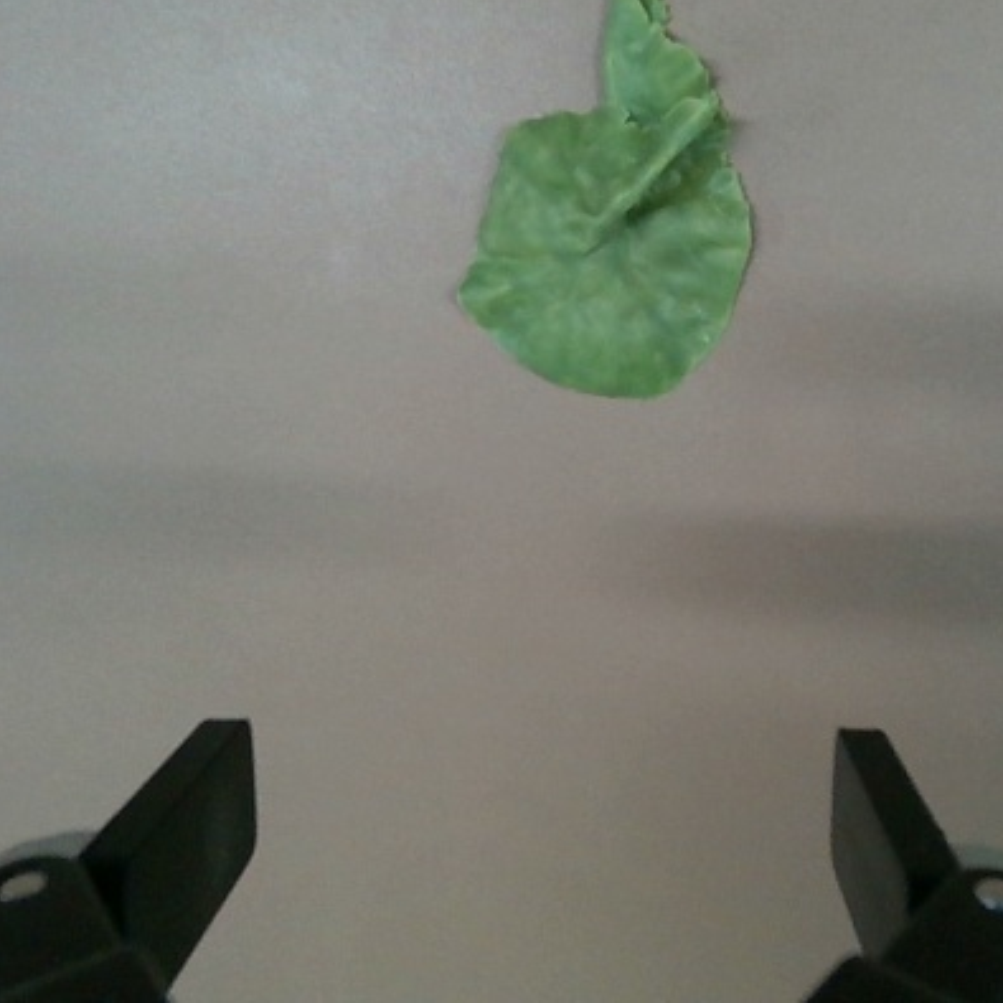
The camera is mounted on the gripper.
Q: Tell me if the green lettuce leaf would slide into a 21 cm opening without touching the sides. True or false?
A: true
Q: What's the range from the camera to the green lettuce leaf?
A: about 35.1 cm
